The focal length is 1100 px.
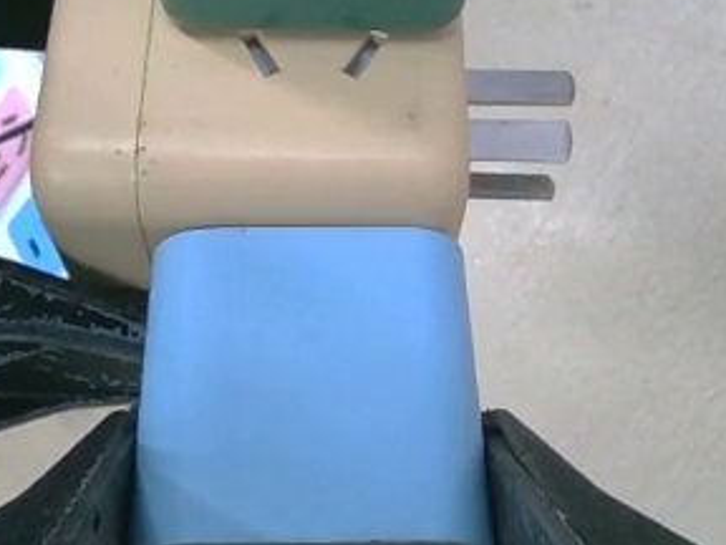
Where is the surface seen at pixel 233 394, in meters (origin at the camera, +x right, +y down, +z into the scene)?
(-0.015, 0.014, 0.128)

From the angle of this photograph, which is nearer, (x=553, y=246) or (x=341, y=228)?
(x=341, y=228)

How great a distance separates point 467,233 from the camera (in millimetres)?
312

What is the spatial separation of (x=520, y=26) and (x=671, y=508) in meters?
0.137

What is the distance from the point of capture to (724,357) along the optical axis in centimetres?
26.8

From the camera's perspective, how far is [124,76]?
141 mm

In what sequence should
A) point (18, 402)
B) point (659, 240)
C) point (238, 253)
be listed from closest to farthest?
point (238, 253) < point (18, 402) < point (659, 240)

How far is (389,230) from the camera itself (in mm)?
139

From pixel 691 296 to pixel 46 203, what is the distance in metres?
0.182

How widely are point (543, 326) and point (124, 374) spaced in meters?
0.156

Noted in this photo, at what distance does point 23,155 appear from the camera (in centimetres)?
38.0

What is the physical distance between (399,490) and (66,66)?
6.9cm

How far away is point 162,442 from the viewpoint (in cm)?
12.6

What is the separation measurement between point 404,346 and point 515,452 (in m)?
0.019

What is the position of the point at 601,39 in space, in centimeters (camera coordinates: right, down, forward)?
(6.5, -6.4, 29.8)

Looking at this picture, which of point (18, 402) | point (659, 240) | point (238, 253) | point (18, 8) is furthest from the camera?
point (659, 240)

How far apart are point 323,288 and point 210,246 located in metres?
0.016

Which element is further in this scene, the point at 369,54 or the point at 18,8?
the point at 18,8

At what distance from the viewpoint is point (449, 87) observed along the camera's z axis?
0.141m

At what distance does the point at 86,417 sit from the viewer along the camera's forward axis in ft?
1.261

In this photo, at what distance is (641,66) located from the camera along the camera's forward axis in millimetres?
290

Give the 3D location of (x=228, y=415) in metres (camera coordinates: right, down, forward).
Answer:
(-0.016, 0.016, 0.126)
